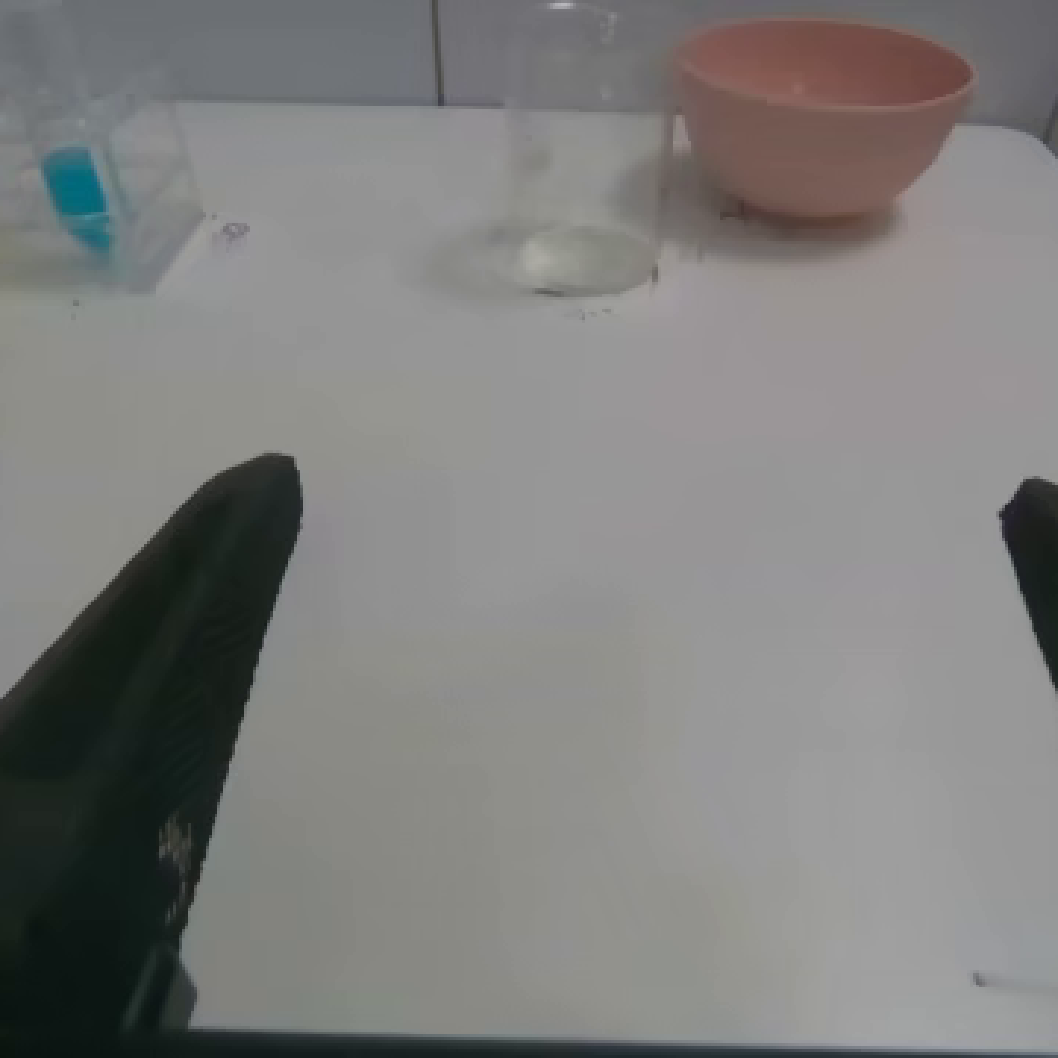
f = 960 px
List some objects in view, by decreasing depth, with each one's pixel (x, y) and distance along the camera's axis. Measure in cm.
1. pink bowl: [803, 119], 42.8 cm
2. clear glass beaker: [589, 107], 41.3 cm

